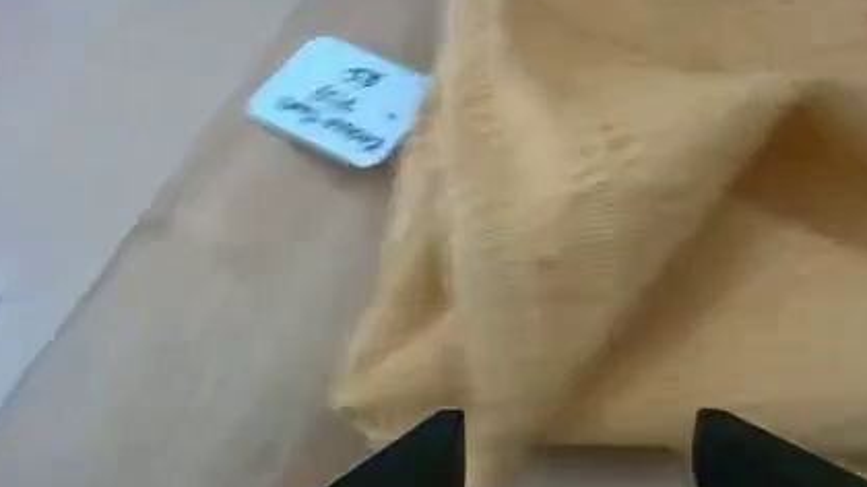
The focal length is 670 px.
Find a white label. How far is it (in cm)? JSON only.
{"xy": [337, 100], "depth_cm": 19.0}
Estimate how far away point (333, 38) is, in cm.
20.3
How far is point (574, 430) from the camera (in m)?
0.153
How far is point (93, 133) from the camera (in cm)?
18.6
